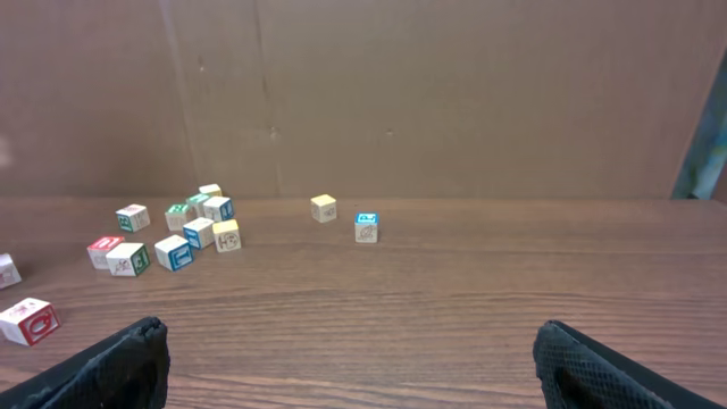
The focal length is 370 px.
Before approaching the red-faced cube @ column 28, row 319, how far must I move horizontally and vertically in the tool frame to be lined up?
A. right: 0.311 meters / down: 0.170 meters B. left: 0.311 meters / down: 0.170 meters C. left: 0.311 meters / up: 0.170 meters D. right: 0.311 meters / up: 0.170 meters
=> B
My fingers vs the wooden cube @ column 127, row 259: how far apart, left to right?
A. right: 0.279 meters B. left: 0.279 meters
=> B
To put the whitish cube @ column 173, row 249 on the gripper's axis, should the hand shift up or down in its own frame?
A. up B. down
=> B
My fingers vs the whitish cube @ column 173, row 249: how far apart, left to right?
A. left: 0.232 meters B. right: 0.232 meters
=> A
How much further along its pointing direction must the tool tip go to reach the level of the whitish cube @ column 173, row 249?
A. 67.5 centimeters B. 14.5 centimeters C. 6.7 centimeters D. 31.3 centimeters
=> D
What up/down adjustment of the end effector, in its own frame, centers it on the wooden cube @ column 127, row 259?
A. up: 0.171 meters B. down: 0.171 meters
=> B
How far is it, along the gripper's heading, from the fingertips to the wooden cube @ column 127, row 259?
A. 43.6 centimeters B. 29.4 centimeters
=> B
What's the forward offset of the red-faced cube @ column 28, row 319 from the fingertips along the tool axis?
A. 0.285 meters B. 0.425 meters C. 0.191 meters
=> C
